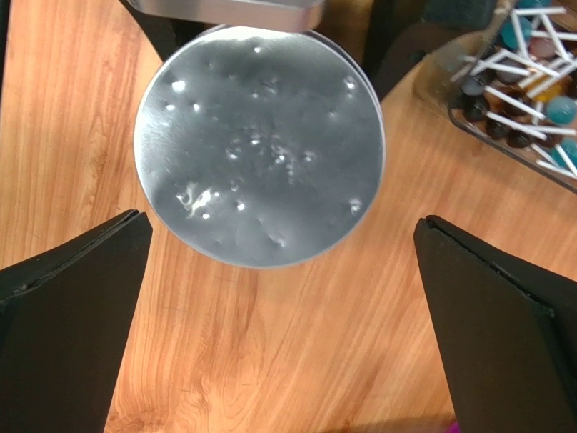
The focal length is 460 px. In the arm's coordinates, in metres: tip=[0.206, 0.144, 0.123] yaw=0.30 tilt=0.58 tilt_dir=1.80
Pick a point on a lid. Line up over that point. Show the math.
Lid: at (260, 143)
Spot straight below the gripper: (279, 216)
Offset right in the image ≈ -0.006 m
Offset up in the image ≈ 0.025 m
Image right, in the arm's axes = (cos(yaw), sin(yaw)) = (cos(0.30), sin(0.30)) = (0.955, 0.296)
Image up, in the arm's axes = (-sin(yaw), cos(yaw)) = (-0.296, 0.955)
Move = offset right * image right + offset up * image up = -0.006 * (0.955, 0.296) + 0.025 * (-0.296, 0.955) = (-0.013, 0.022) m
New position = tip + move = (0.206, 0.144) + (-0.013, 0.022) = (0.193, 0.166) m
Distance to move = sqrt((-0.013)^2 + 0.022^2) = 0.026 m
Already lined up (within 0.02 m)? 0.026 >= 0.02, so no
